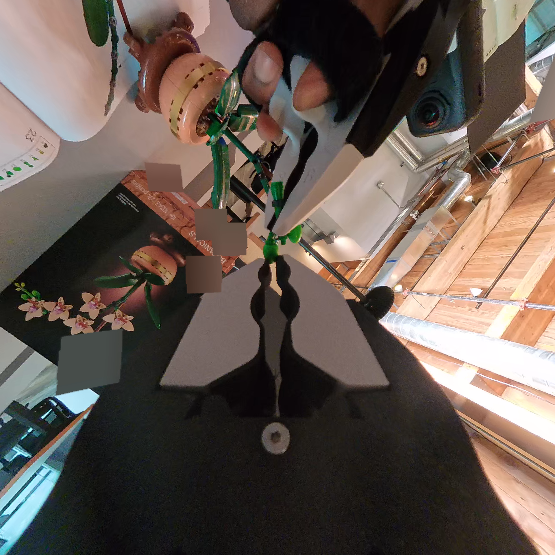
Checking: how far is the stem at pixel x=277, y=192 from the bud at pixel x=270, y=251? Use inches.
About 1.3 in
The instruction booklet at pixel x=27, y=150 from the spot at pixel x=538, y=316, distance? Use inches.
About 133.0 in
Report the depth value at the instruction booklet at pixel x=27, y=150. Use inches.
About 7.4 in
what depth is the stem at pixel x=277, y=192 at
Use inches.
About 5.2 in
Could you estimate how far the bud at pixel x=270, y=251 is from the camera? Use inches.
About 5.3 in
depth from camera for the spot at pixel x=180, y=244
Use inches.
About 13.3 in
